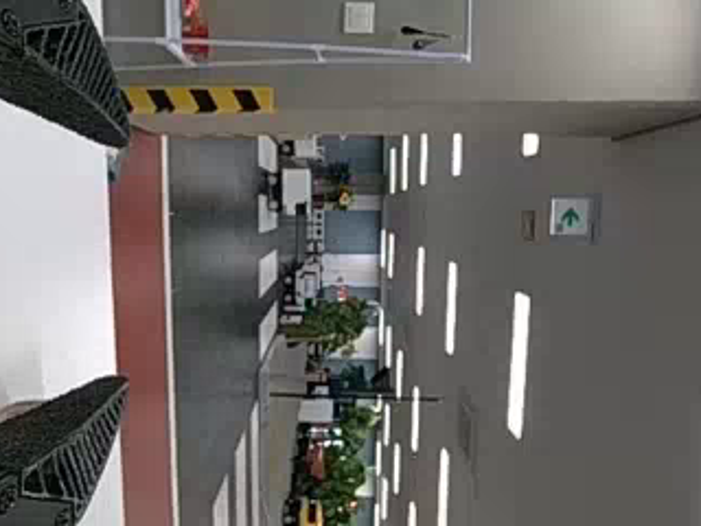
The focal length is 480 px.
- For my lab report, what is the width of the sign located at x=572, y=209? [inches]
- 10.1 in
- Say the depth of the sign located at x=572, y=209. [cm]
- 290.5 cm
